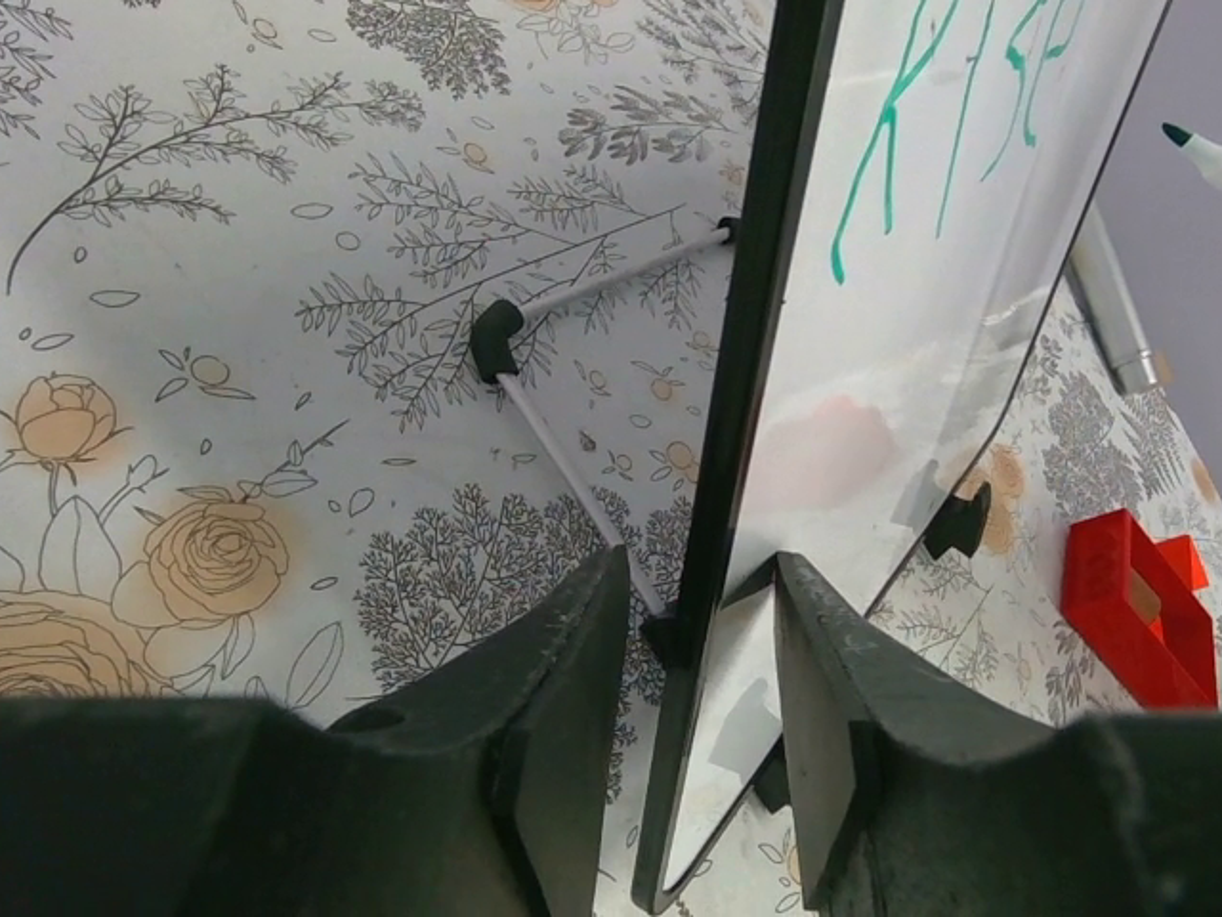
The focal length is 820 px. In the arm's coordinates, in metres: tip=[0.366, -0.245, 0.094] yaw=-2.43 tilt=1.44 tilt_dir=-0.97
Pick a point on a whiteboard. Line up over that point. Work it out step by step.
Whiteboard: pixel (976, 90)
Going straight down, the gripper lands at: (696, 570)
Offset right in the image ≈ 0.001 m
Offset up in the image ≈ 0.062 m
Image right, in the arm's axes = (cos(yaw), sin(yaw)) = (cos(-2.43), sin(-2.43)) = (-0.757, -0.653)
Image up, in the arm's axes = (-sin(yaw), cos(yaw)) = (0.653, -0.757)
Move = offset right * image right + offset up * image up = 0.001 * (-0.757, -0.653) + 0.062 * (0.653, -0.757) = (0.040, -0.048) m
Target = tip + move = (0.366, -0.245) + (0.040, -0.048) = (0.406, -0.293) m
Distance to move = sqrt(0.040^2 + (-0.048)^2) = 0.062 m
Lined up before moving (within 0.02 m)? 0.062 >= 0.02, so no
